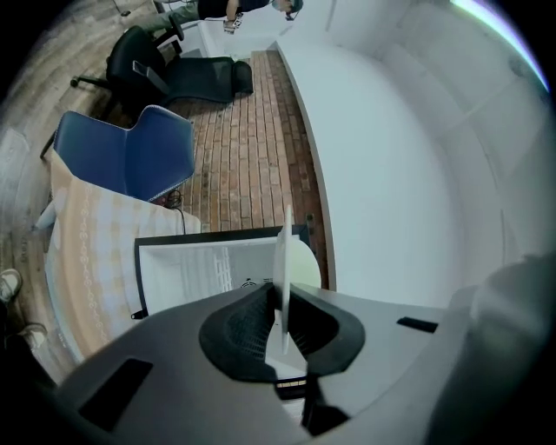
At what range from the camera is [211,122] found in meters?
0.77

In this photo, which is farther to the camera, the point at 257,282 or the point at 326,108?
the point at 326,108

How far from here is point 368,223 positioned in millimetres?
568

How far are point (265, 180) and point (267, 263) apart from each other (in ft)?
1.53

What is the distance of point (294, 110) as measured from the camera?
2.618ft

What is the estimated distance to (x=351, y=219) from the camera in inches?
22.37

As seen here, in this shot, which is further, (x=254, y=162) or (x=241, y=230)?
(x=254, y=162)

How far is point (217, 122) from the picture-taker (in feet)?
2.53

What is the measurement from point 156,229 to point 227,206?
0.38 metres

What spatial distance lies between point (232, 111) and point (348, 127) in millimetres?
825

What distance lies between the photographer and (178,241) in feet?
0.85

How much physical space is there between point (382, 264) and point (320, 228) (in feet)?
1.26

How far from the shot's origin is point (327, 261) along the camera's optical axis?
61.7cm

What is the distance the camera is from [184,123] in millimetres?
449

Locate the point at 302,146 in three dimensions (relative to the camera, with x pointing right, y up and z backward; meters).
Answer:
(0.158, 0.468, -0.756)

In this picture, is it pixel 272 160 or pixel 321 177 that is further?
pixel 272 160

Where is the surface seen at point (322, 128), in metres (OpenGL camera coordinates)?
(0.255, 0.523, -0.631)
